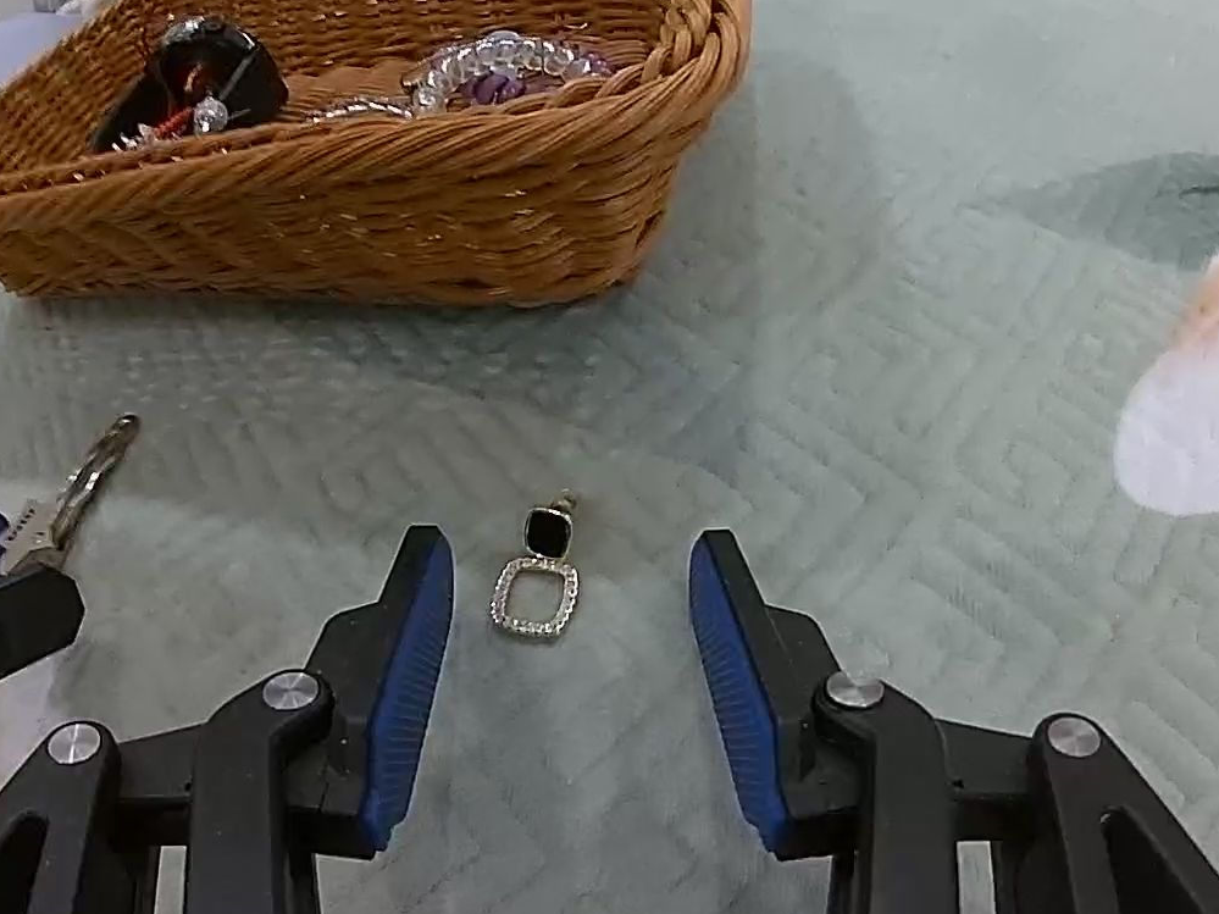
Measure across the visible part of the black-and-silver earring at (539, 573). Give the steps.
Actual span ≈ 2.5 cm
Edges: (527, 641), (553, 501)
Apparent span = √((553 - 527)² + (641 - 501)²) = 142 px
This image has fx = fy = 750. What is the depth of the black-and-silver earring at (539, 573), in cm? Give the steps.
Depth = focal length · actual span / apparent span = 750 · 2.5 / 142 = 13.2 cm
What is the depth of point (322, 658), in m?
0.084
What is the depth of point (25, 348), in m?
0.211
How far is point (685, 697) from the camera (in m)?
0.111
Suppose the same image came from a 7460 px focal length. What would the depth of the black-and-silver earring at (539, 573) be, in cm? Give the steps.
Depth = focal length · actual span / apparent span = 7460 · 2.5 / 142 = 131.3 cm
